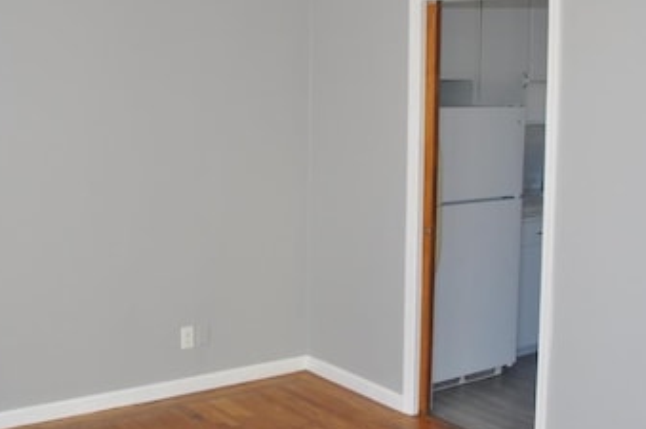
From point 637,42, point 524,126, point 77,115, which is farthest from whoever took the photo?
point 524,126

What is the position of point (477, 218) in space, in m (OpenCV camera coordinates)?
(0.89, 0.02, 5.09)

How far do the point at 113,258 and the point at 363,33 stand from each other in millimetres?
1782

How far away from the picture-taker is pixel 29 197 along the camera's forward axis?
4.42 m

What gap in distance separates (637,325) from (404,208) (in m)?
1.46

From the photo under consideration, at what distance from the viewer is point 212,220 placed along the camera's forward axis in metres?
4.99

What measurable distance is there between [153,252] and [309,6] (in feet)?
5.49

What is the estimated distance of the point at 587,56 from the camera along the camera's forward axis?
11.9 ft

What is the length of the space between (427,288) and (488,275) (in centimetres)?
66

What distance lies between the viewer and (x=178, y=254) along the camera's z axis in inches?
193

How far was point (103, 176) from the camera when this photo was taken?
461 cm

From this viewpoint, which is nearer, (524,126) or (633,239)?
(633,239)

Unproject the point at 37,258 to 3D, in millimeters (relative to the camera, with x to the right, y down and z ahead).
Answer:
(-1400, 212, 4473)

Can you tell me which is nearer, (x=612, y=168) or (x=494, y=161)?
(x=612, y=168)

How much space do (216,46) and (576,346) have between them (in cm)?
247

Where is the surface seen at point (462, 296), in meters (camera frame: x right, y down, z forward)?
(0.79, 0.46, 5.06)

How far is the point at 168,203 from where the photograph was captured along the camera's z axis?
483 centimetres

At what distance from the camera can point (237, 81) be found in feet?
16.3

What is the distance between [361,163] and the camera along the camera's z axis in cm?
493

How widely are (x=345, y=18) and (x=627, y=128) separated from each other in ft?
6.40

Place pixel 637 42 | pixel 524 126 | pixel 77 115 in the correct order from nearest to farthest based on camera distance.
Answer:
pixel 637 42 → pixel 77 115 → pixel 524 126

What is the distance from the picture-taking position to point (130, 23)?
4.58 metres

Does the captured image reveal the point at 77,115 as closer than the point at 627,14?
No
